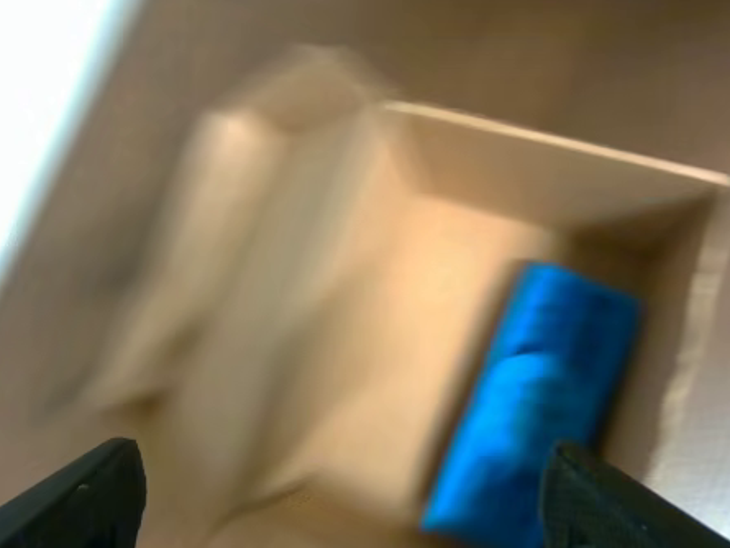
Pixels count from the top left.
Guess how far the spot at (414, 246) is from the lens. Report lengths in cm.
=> about 32.8 centimetres
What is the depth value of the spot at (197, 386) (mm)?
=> about 343 millimetres
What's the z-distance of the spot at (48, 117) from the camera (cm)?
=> about 40.3 centimetres
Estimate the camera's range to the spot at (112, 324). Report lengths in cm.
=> about 37.2 centimetres
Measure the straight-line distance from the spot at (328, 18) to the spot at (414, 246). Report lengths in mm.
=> about 189 millimetres
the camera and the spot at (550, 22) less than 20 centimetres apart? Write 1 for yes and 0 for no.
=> 0
